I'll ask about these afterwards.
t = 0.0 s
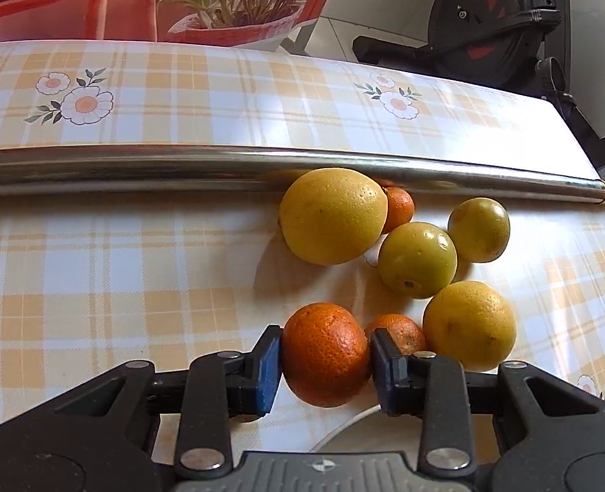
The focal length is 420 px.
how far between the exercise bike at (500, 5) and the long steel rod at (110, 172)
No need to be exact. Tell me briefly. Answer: Roughly 117 cm.
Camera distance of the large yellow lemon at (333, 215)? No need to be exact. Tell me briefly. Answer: About 21 cm.
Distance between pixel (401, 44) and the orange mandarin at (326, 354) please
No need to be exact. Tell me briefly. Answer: Estimated: 149 cm.
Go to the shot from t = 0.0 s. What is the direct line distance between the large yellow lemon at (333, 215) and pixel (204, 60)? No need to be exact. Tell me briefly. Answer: 20 cm or so.
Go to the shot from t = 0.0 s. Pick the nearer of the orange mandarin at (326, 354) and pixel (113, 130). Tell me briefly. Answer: The closer one is the orange mandarin at (326, 354).
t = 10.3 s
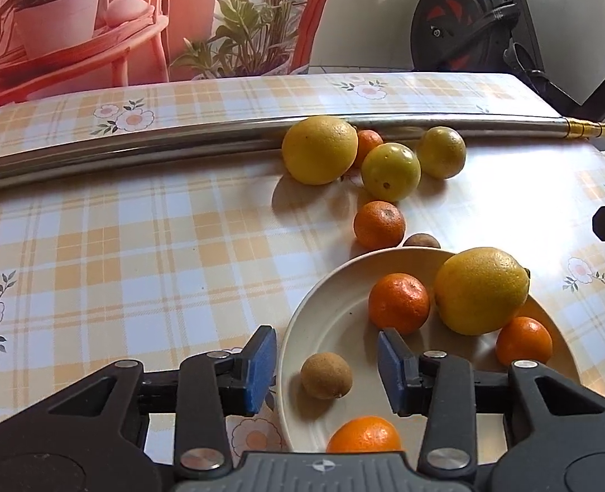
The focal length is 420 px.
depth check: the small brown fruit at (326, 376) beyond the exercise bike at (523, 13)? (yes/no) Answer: No.
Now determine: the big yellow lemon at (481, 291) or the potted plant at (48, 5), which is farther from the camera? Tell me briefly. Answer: My answer is the potted plant.
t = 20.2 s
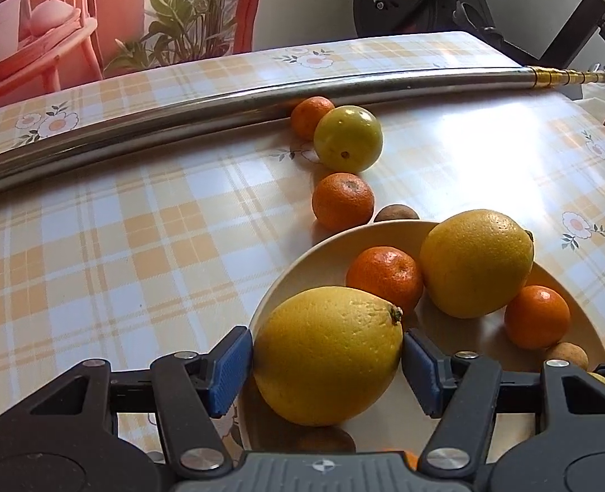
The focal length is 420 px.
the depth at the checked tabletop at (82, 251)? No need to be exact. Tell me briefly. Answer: The checked tabletop at (82, 251) sits about 23 cm away.
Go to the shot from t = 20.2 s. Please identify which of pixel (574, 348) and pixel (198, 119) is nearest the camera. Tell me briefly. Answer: Closer: pixel (574, 348)
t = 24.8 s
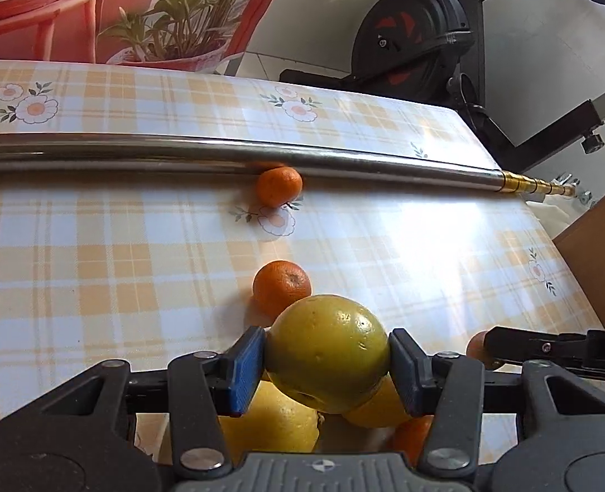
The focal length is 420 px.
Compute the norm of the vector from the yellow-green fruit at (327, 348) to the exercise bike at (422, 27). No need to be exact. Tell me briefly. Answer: Roughly 124 cm.
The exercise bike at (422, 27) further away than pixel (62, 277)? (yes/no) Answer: Yes.
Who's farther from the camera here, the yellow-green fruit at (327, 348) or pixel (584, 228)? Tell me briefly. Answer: It would be pixel (584, 228).
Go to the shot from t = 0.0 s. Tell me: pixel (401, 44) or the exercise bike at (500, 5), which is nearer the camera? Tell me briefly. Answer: It looks like the exercise bike at (500, 5) is nearer.
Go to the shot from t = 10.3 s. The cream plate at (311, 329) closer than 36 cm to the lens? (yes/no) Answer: Yes.
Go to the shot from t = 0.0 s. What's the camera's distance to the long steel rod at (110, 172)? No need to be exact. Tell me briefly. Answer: About 21 cm.
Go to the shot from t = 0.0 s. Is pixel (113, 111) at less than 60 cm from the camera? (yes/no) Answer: Yes.
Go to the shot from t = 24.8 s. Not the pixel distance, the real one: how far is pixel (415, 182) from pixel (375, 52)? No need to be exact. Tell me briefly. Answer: Best guess: 102 cm.
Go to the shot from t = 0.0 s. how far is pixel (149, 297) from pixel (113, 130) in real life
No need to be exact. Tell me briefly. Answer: approx 12 cm
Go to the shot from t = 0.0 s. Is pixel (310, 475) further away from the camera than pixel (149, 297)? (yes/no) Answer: No.
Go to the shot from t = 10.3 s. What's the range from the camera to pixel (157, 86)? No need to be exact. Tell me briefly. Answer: The camera is 42 cm from pixel (157, 86).
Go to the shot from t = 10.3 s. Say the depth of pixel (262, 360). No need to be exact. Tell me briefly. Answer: Looks like 12 cm.
